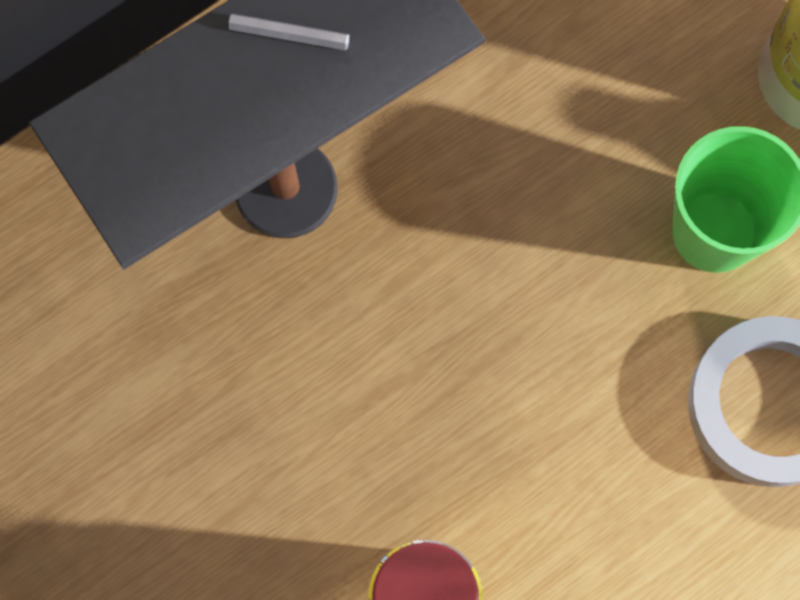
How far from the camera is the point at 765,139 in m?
1.011

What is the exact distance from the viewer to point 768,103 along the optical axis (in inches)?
43.79

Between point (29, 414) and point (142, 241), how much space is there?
238 mm

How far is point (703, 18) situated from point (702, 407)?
0.919ft

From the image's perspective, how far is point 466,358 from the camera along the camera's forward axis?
1.074 metres

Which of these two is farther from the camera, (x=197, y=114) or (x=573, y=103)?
(x=573, y=103)

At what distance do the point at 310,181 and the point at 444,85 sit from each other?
0.116 meters

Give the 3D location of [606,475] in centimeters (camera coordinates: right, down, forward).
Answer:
(13.4, 11.4, 105.4)

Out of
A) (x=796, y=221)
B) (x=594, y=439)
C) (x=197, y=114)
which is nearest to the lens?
(x=197, y=114)

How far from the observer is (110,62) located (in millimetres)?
1237

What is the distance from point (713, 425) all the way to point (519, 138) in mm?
236

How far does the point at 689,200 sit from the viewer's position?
3.571 ft

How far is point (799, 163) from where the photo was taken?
3.294ft

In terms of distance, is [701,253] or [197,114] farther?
[701,253]

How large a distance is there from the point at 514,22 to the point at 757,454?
34.1 cm

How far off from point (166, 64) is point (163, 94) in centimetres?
1.8

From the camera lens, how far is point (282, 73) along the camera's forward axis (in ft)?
2.968

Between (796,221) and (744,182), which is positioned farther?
(744,182)

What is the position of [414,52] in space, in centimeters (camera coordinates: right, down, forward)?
(0.8, -13.9, 90.7)

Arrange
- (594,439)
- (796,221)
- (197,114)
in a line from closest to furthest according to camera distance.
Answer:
(197,114) → (796,221) → (594,439)

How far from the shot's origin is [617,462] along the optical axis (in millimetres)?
1056

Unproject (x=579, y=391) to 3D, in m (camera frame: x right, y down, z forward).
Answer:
(0.118, 0.060, 1.068)

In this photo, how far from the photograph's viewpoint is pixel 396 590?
0.931 metres
